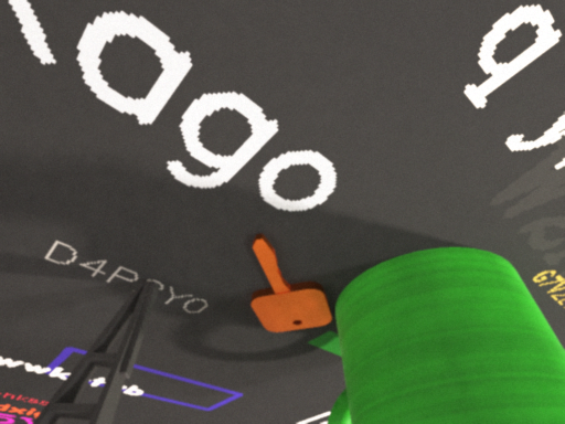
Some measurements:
Work out whether pixel <545, 157> or the key at <287, 297> is the more distant one. Reply in plain English.
Answer:
I'd go with the key at <287, 297>.
Work out whether pixel <77, 186> or pixel <193, 1> is the more distant one. Reply in plain English.
Answer:
I'd go with pixel <77, 186>.
Work out whether pixel <543, 308> or pixel <361, 195> is the more distant one. Reply in plain English.
Answer:
I'd go with pixel <543, 308>.
what is distance of pixel <515, 197> to the camera
Reply in plain English.
Answer:
Maybe 10.2 cm.
Tell me the distance from the camera to pixel <444, 235>. Reply in plain English.
Answer:
11.3 cm, roughly.
